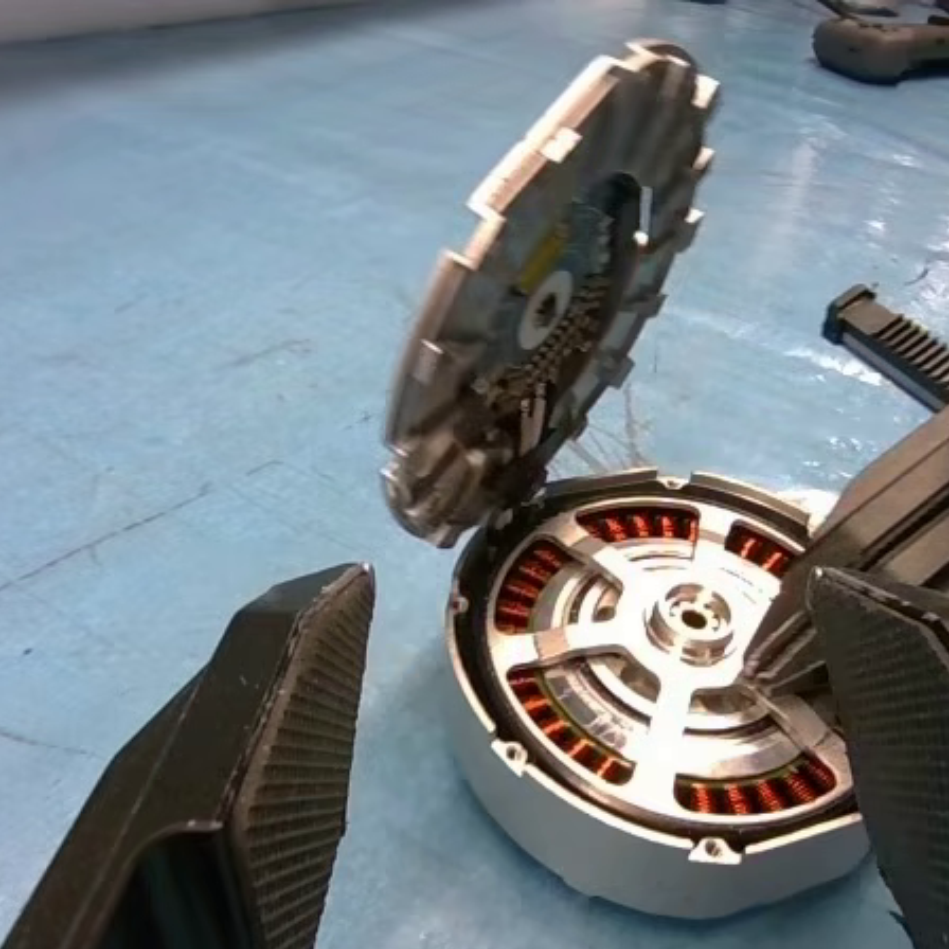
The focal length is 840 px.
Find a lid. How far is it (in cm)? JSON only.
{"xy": [532, 316], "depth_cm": 14.0}
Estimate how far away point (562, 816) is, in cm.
12.7
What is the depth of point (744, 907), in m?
0.131
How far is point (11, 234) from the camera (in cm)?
32.1
